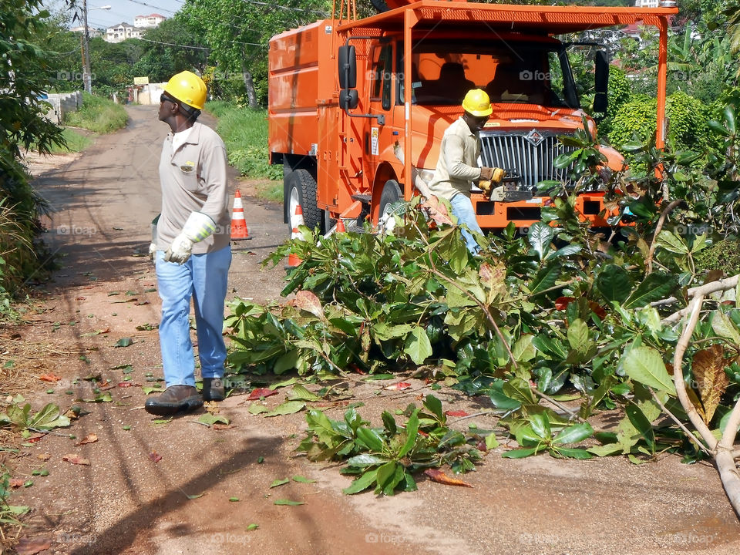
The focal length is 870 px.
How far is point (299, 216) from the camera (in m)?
12.398
